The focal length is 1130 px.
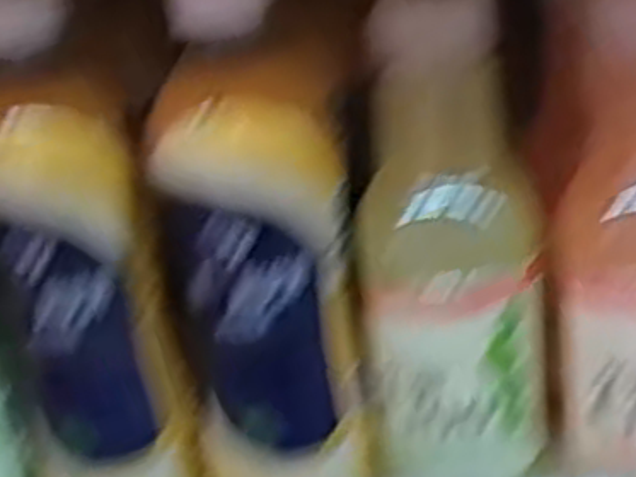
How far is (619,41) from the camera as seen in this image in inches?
14.51

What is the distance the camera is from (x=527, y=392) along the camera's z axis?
409 millimetres

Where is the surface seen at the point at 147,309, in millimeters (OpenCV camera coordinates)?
(-61, 26, 407)

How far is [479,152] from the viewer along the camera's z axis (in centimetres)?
38.8

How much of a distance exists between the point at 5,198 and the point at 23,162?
13 millimetres

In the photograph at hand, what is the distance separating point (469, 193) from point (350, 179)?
0.138 ft

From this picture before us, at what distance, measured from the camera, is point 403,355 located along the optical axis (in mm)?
408

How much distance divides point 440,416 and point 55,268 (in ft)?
0.477

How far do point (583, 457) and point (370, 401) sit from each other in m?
0.082

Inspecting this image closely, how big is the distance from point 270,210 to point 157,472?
0.116 m

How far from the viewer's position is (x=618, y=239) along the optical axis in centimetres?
38.5

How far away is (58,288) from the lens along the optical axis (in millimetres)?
390

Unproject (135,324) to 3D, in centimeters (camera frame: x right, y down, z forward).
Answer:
(-6.5, 3.1, 40.4)

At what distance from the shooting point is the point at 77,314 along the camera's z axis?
0.394 m

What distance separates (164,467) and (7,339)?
79mm

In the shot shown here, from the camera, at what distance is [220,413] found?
415mm

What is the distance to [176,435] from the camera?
16.48 inches

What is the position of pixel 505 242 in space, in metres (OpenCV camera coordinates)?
(0.066, 0.001, 0.392)
